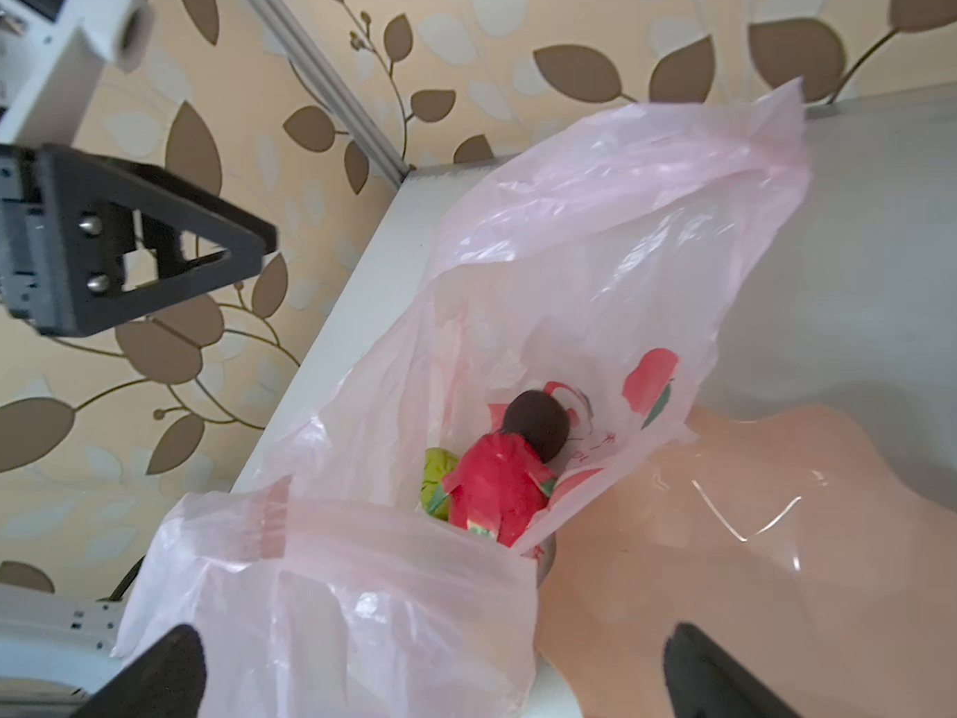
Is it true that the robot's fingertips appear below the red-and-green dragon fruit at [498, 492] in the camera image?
Yes.
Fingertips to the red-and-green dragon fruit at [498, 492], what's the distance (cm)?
About 28.5 cm from the red-and-green dragon fruit at [498, 492].
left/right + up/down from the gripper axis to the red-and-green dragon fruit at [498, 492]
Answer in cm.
To center the red-and-green dragon fruit at [498, 492] on the tool axis, the gripper moves 5.6 cm to the right and 14.7 cm down.
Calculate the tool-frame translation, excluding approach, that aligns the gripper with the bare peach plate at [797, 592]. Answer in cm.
In the end effector's frame, pointing the fingers straight at the bare peach plate at [797, 592] calls for a shift of 24.3 cm to the right and 16.0 cm down.
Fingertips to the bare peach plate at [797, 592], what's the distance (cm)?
About 33.1 cm from the bare peach plate at [797, 592].
